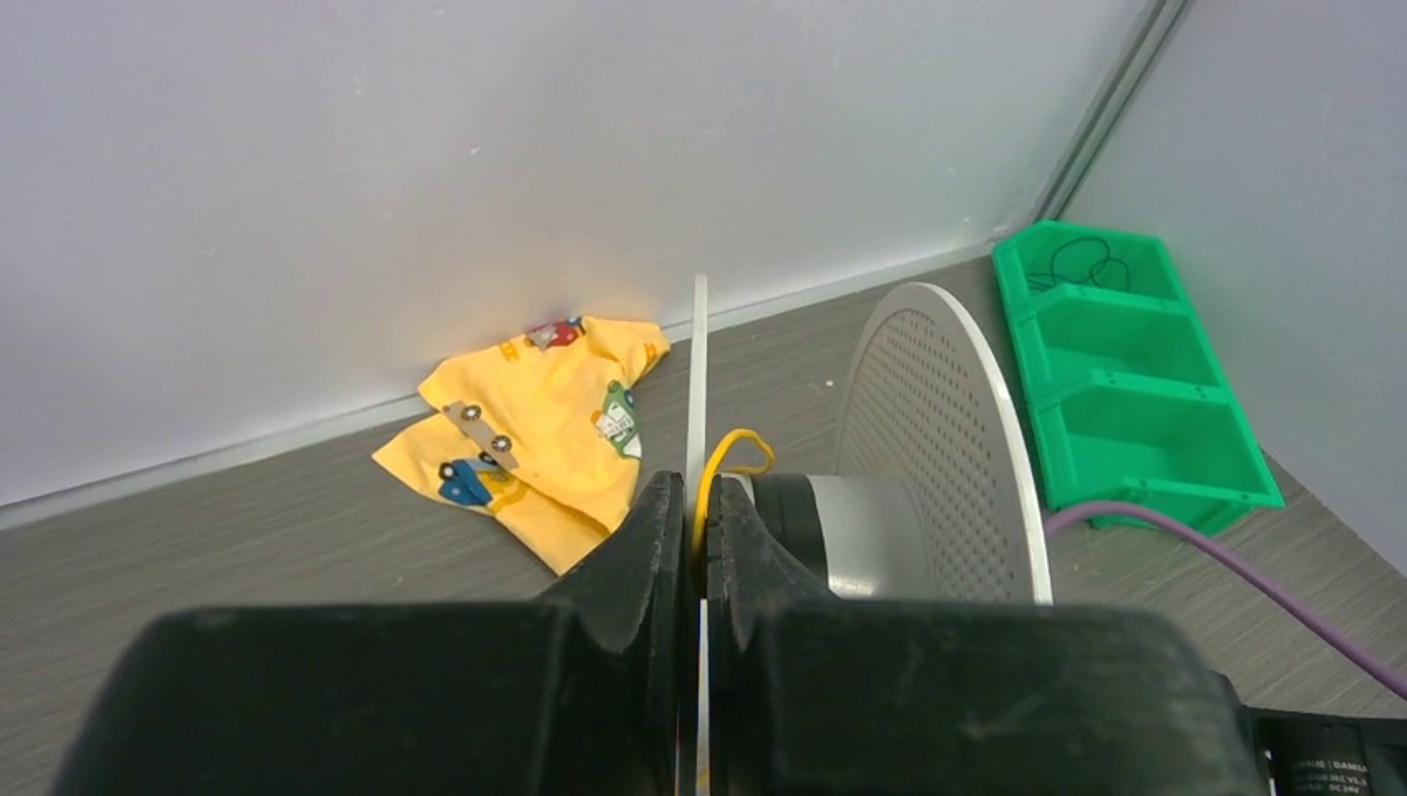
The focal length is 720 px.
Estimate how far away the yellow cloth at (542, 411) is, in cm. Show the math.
Physical span ≈ 20.7 cm
Edge pixels: (451, 358), (637, 467)
Span in the image = √((637 - 451)² + (467 - 358)²) = 216 px
Distance = focal length × physical span / span in the image = 720 × 20.7 / 216 = 69.0 cm
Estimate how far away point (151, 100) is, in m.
0.422
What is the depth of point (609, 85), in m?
0.546
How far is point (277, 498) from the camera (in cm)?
59.4
